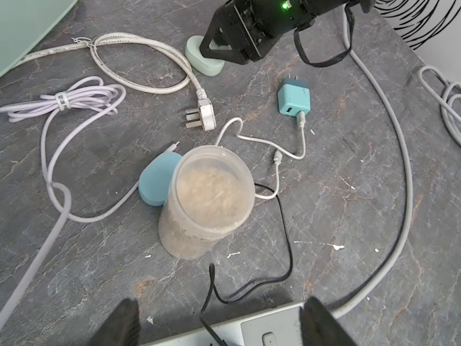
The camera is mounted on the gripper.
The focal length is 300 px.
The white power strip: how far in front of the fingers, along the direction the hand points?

10.6 cm

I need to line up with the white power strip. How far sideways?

right: 4.4 cm

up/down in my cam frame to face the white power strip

down

